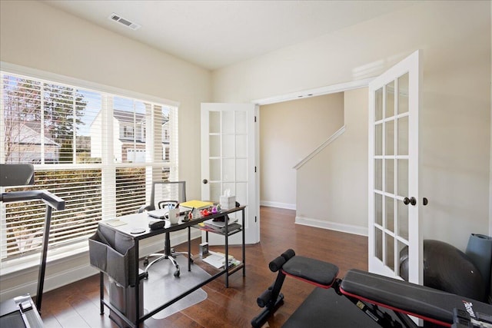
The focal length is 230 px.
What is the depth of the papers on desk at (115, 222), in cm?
188.1
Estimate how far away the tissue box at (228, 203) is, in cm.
245.7
